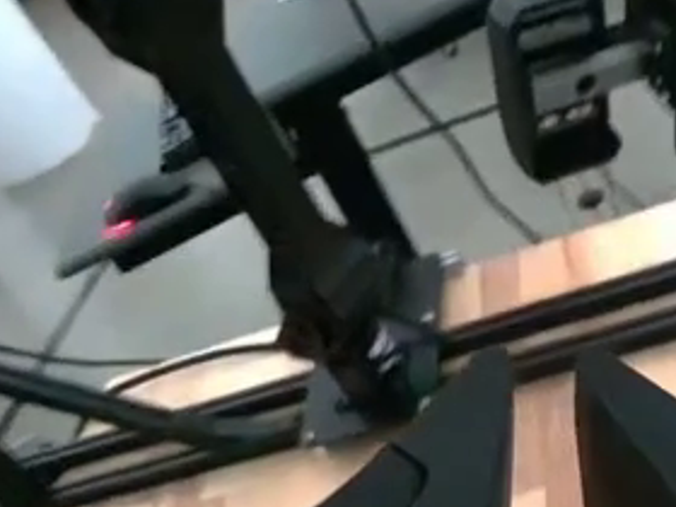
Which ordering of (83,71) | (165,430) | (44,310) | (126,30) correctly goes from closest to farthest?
(126,30) < (165,430) < (44,310) < (83,71)

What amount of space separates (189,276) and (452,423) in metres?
2.901

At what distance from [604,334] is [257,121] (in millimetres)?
316

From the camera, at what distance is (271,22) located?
1285 millimetres

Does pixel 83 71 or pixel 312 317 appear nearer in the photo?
pixel 312 317

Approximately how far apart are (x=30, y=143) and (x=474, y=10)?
3.805 metres

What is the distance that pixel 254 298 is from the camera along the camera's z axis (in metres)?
2.617

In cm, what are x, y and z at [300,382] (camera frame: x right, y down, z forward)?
(-3.1, 11.9, 73.9)

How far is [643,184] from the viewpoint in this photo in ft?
6.840

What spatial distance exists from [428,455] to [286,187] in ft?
1.658

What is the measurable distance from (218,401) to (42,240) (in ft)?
10.415

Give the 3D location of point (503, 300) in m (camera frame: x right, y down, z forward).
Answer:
(0.154, 0.044, 0.716)

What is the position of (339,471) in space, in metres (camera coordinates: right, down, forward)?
(0.003, 0.180, 0.656)

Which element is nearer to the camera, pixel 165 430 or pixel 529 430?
pixel 529 430

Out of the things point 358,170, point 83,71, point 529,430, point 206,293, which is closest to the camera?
point 529,430

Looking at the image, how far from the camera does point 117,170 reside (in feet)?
4.147

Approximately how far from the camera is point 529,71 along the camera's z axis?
194mm

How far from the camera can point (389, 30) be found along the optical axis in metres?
1.028

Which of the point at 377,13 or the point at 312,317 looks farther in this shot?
the point at 377,13

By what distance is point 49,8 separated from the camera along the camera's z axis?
5.875 m

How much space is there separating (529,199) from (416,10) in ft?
4.261

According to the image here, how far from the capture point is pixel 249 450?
71.1 cm

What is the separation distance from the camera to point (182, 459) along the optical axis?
0.741 metres
